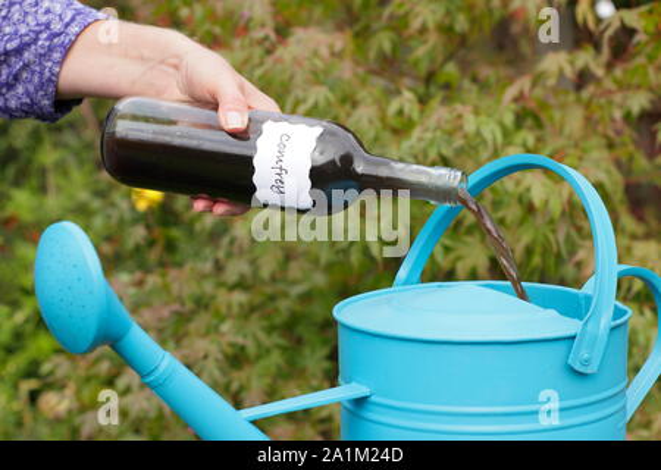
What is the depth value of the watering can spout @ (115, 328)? 0.846 meters
